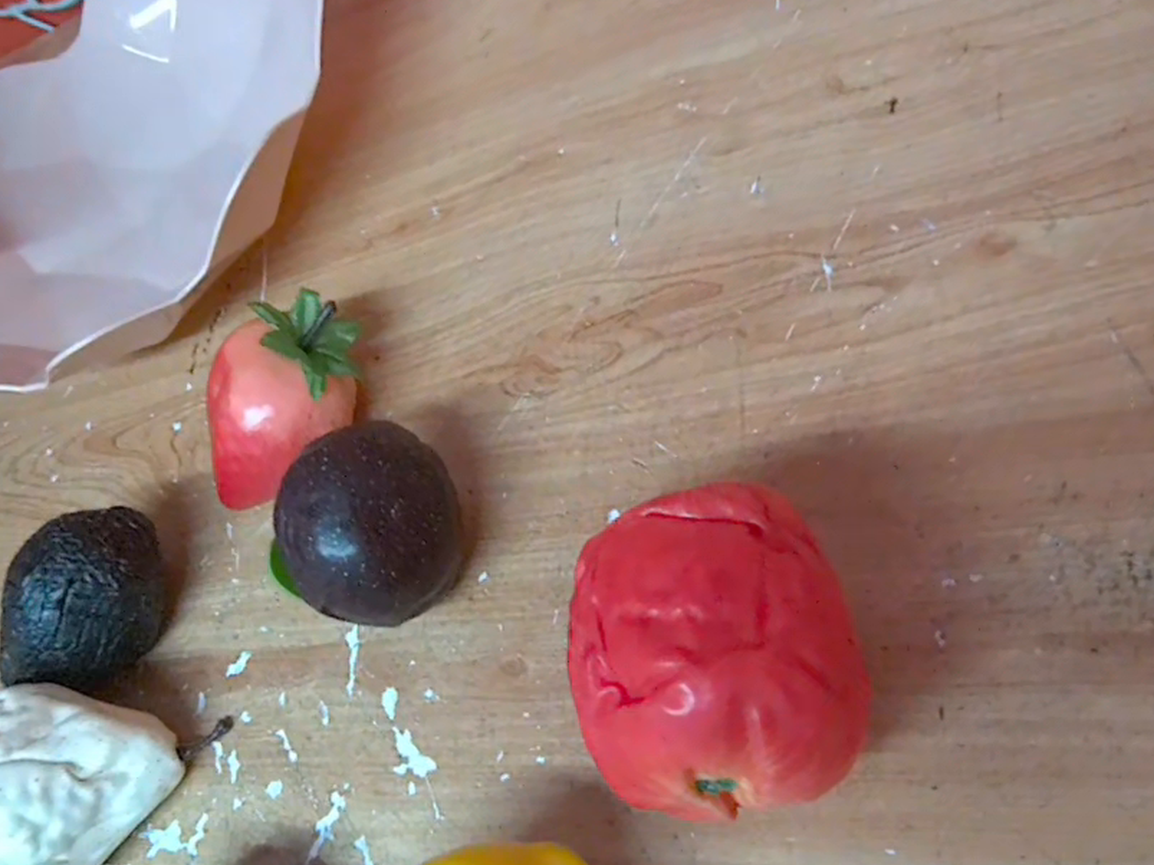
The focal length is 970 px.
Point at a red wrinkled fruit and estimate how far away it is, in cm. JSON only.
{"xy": [716, 658], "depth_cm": 20.4}
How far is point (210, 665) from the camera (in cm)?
37.1
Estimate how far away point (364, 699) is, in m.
0.33
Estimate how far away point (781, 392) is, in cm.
29.6
